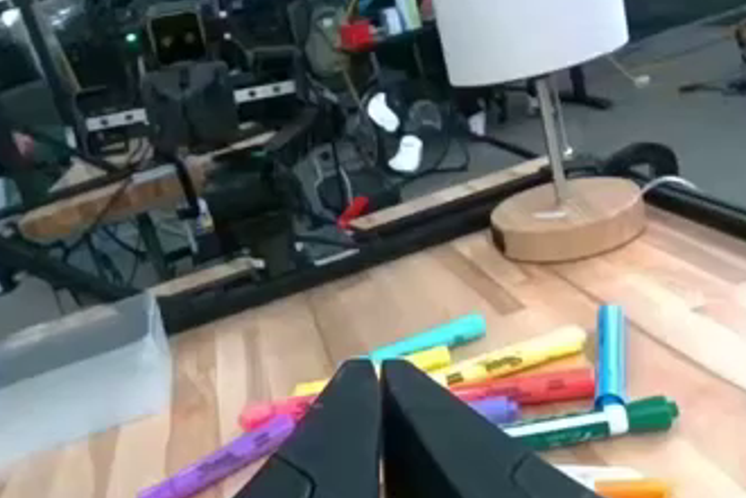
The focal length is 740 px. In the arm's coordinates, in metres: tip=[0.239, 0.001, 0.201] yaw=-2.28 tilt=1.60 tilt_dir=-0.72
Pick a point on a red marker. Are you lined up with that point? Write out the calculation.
Red marker: at (545, 388)
Going straight down, the gripper lands: below the image
Offset right in the image ≈ 0.074 m
Offset up in the image ≈ 0.321 m
Image right, in the arm's axes = (cos(yaw), sin(yaw)) = (cos(-2.28), sin(-2.28)) = (-0.651, -0.759)
Image up, in the arm's axes = (-sin(yaw), cos(yaw)) = (0.759, -0.651)
Move = offset right · image right + offset up · image up = 0.074 · (-0.651, -0.759) + 0.321 · (0.759, -0.651) = (0.195, -0.265) m
New position = tip + move = (0.239, 0.001) + (0.195, -0.265) = (0.434, -0.264) m
Distance to move = √(0.195² + (-0.265)²) = 0.329 m
Lined up (within 0.02 m)? 0.329 ≥ 0.02, so no
